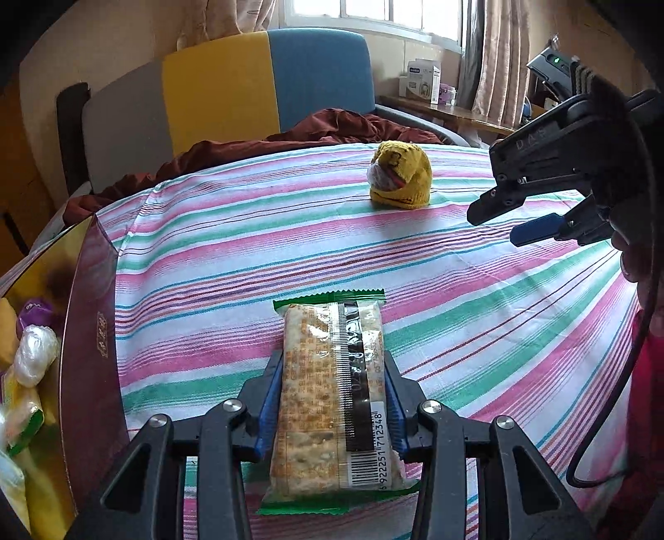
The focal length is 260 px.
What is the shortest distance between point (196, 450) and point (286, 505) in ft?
0.123

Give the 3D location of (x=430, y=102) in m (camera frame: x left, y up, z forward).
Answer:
(-0.476, 0.882, 0.886)

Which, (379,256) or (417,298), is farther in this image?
(379,256)

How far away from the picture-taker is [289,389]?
9.5 cm

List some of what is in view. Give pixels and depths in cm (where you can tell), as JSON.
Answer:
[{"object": "maroon box", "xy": [89, 332]}, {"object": "dark red blanket", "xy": [249, 146], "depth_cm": 35.5}, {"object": "cracker packet", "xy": [328, 399], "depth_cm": 9.2}, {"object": "red sleeve", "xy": [648, 395]}, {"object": "rolled yellow knitted sock", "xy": [401, 175], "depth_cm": 19.6}, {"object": "striped cloth", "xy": [457, 312], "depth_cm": 15.0}]

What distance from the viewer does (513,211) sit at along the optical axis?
0.252 meters

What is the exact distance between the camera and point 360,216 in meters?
0.224

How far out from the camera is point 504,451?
5.0 cm

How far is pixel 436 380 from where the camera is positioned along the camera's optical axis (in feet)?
0.390

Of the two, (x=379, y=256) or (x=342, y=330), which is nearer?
(x=342, y=330)

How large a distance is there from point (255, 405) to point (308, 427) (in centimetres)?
2.1

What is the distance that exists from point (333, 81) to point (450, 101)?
0.754 metres

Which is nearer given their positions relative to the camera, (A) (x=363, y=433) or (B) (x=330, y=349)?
(A) (x=363, y=433)

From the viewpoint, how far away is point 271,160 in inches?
12.88

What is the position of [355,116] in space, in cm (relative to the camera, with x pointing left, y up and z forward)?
(-6.4, 42.6, 51.8)

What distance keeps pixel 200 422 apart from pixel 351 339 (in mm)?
72

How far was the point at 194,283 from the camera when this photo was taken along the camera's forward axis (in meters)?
0.164

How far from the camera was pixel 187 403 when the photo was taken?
0.107m
